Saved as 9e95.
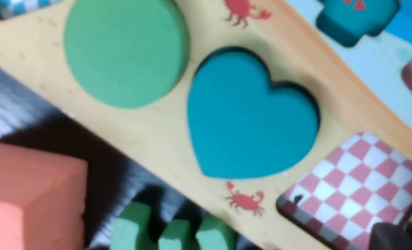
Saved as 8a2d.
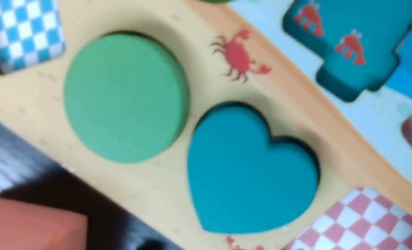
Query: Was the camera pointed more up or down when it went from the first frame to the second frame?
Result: up
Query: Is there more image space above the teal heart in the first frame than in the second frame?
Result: no
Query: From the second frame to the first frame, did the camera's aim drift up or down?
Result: down
